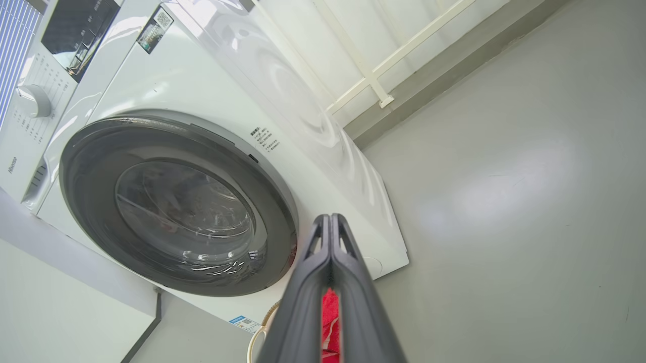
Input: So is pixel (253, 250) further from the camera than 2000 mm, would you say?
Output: No.
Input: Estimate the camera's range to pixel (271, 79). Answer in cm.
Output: About 56.8 cm.
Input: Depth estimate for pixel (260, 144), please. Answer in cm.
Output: About 48.1 cm.
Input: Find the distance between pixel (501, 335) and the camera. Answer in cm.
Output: About 45.4 cm.
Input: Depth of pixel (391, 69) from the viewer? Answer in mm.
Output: About 1412 mm.
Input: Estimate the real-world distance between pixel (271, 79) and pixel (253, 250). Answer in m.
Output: About 0.420 m.
